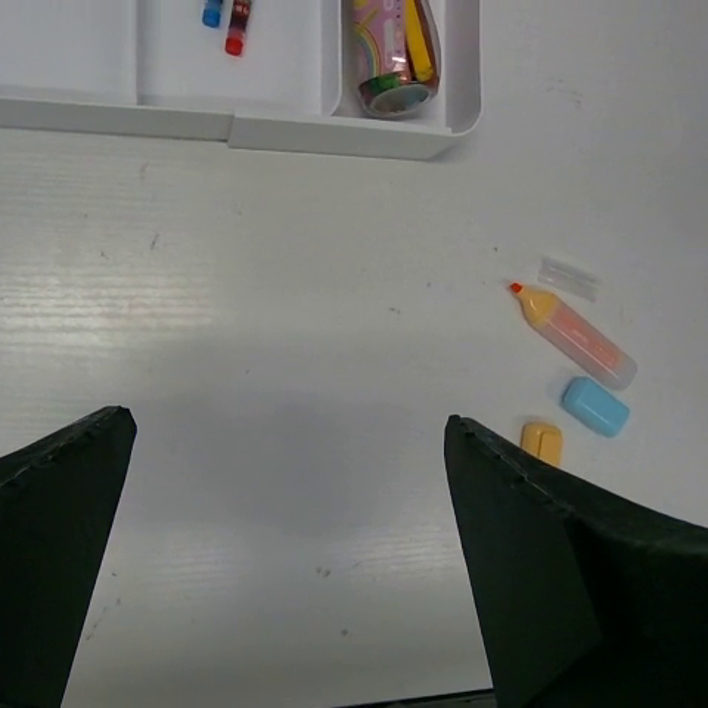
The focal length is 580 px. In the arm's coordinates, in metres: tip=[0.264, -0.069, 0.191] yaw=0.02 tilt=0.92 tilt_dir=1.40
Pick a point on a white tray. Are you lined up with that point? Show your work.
White tray: pixel (129, 67)
Spot straight below the gripper: (222, 394)
Gap right in the image ~ -0.053 m
Gap up in the image ~ 0.174 m
Image right, in the arm's axes = (cos(yaw), sin(yaw)) = (cos(0.02), sin(0.02)) = (1.000, 0.020)
Image up, in the arm's axes = (-sin(yaw), cos(yaw)) = (-0.020, 1.000)
Move = gap right * image right + gap up * image up = -0.053 * (1.000, 0.020) + 0.174 * (-0.020, 1.000) = (-0.056, 0.173) m
New position = tip + move = (0.264, -0.069) + (-0.056, 0.173) = (0.208, 0.104) m
Distance to move = sqrt((-0.056)**2 + 0.173**2) = 0.182 m
Lined up (within 0.02 m)? 0.182 >= 0.02, so no
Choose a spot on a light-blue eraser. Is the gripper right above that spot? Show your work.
Light-blue eraser: pixel (589, 401)
Spot straight below the gripper: (222, 394)
Gap right in the image ~ 0.225 m
Gap up in the image ~ -0.005 m
Image right, in the arm's axes = (cos(yaw), sin(yaw)) = (cos(0.02), sin(0.02)) = (1.000, 0.020)
Image up, in the arm's axes = (-sin(yaw), cos(yaw)) = (-0.020, 1.000)
Move = gap right * image right + gap up * image up = 0.225 * (1.000, 0.020) + (-0.005) * (-0.020, 1.000) = (0.225, 0.000) m
New position = tip + move = (0.264, -0.069) + (0.225, 0.000) = (0.489, -0.069) m
Distance to move = sqrt(0.225**2 + 0.000**2) = 0.225 m
Lined up (within 0.02 m)? 0.225 >= 0.02, so no
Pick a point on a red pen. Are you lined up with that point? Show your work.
Red pen: pixel (241, 25)
Spot straight below the gripper: (222, 394)
Gap right in the image ~ 0.006 m
Gap up in the image ~ 0.201 m
Image right, in the arm's axes = (cos(yaw), sin(yaw)) = (cos(0.02), sin(0.02)) = (1.000, 0.020)
Image up, in the arm's axes = (-sin(yaw), cos(yaw)) = (-0.020, 1.000)
Move = gap right * image right + gap up * image up = 0.006 * (1.000, 0.020) + 0.201 * (-0.020, 1.000) = (0.002, 0.201) m
New position = tip + move = (0.264, -0.069) + (0.002, 0.201) = (0.266, 0.132) m
Distance to move = sqrt(0.002**2 + 0.201**2) = 0.201 m
Lined up (within 0.02 m)? 0.201 >= 0.02, so no
